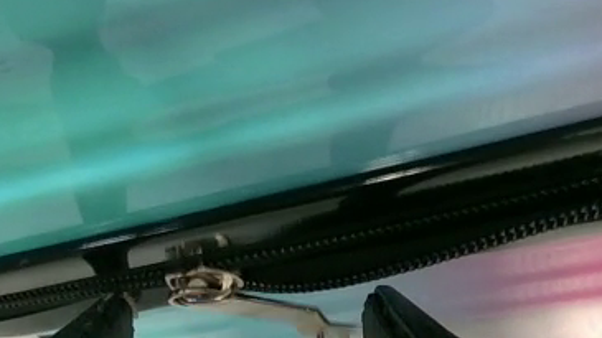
Suppose the image is mirrored so that its top and bottom trade places. Is the zipper slider @ (205, 289) then on the right or left side?
Answer:
Left
If a robot correctly reported which side of the zipper slider @ (205, 289) the teal shell @ (22, 27) is on, what did it report, right or left?
Answer:
Left
Suppose the teal shell @ (22, 27) gets nudged to the left in the picture; would it end up more centred?
Answer:
No
